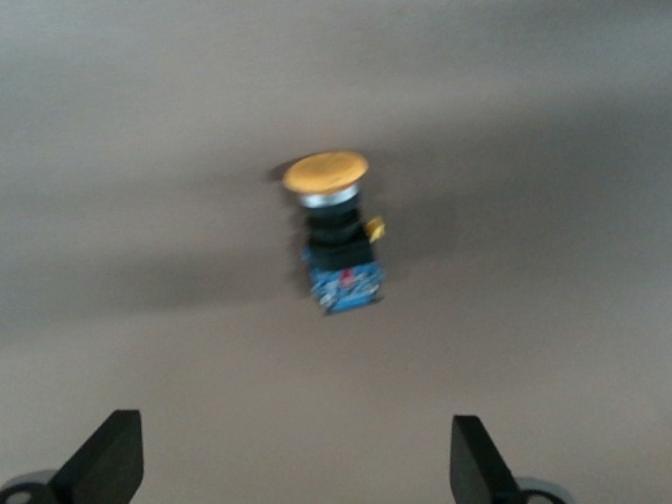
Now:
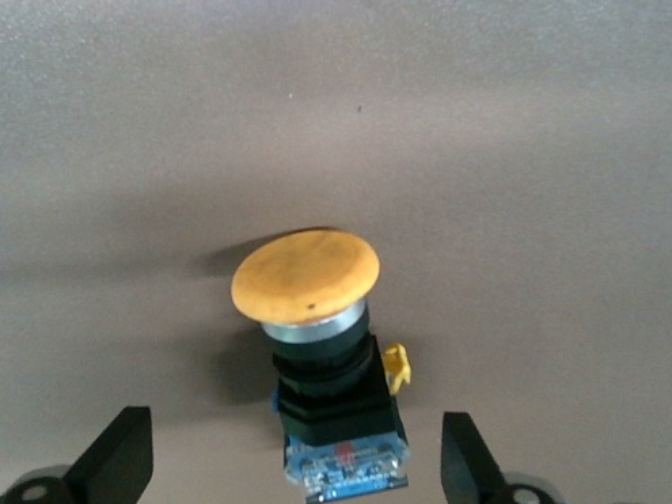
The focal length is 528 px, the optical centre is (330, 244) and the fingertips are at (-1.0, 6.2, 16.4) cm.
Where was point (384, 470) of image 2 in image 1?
[369, 289]
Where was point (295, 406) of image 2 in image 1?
[320, 248]
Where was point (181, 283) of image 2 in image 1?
[248, 187]
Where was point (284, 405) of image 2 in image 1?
[314, 248]
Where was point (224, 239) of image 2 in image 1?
[274, 160]
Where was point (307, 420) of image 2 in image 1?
[327, 254]
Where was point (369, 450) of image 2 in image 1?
[361, 275]
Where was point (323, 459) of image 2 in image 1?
[335, 282]
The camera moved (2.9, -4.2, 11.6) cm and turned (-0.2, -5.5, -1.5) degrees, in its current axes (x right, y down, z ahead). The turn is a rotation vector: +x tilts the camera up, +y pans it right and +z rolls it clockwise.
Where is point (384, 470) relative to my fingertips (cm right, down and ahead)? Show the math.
In image 1: (369, 289)
Lens distortion: small
Corrected for the turn = (369, 289) rotated by (0.2, 5.5, 1.5) degrees = (419, 289)
Shift in y = 289 - 470 = -181 px
Pixels from centre = 289 - 244 = 45 px
Depth = (focal length * move down - pixels from centre * move ahead) / shift = (528 * (-4.2) - 45 * 11.6) / (-181) = (-2217.6 - 522) / (-181) = -2739.6 / (-181) = 15.1 cm
Right of the camera = (x - centre x) * depth / focal length = (384 - 330) * 15.1 / 528 = 1.5 cm
Down from the camera = (y - centre y) * depth / focal length = (470 - 244) * 15.1 / 528 = 6.5 cm
From the fingertips = (right, down, depth) - fingertips = (1.5, 6.5, 15.1) - (-1.0, 6.2, 16.4) = (2.5, 0.3, -1.3) cm
If I closed now, would that point be between the fingertips? maybe
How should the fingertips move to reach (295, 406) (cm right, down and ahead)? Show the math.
In image 1: (320, 248)
Lens distortion: small
Corrected for the turn = (320, 248) rotated by (0.2, 5.5, 1.5) degrees = (371, 247)
Shift in y = 247 - 406 = -159 px
Pixels from centre = 247 - 244 = 3 px
Depth = (focal length * move down - pixels from centre * move ahead) / shift = (528 * (-4.2) - 3 * 11.6) / (-159) = (-2217.6 - 34.8) / (-159) = -2252.4 / (-159) = 14.2 cm
Right of the camera = (x - centre x) * depth / focal length = (295 - 330) * 14.2 / 528 = -0.9 cm
Down from the camera = (y - centre y) * depth / focal length = (406 - 244) * 14.2 / 528 = 4.4 cm
From the fingertips = (right, down, depth) - fingertips = (-0.9, 4.4, 14.2) - (-1.0, 6.2, 16.4) = (0.1, -1.8, -2.2) cm
If I closed now, would that point be between the fingertips? no
